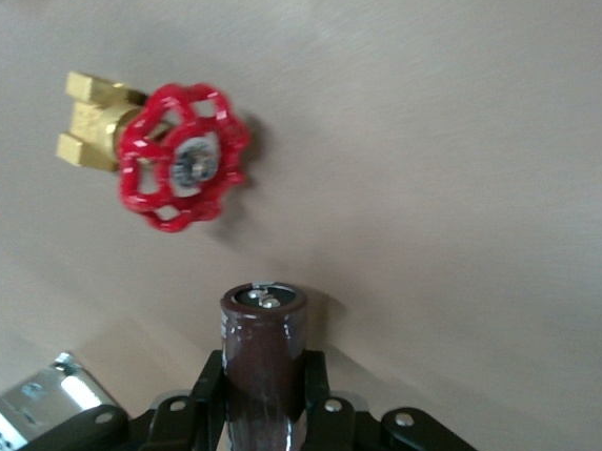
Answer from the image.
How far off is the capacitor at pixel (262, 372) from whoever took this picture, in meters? Depth: 0.132 m.
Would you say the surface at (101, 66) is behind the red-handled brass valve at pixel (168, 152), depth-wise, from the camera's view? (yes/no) yes
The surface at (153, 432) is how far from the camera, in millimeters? Its depth is about 100 mm.
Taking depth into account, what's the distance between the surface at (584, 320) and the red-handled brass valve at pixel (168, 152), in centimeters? Roughly 15.0 cm.
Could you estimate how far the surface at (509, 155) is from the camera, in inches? 5.5 in.
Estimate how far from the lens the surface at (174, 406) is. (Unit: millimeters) The camera is 116 mm from the surface at (174, 406).
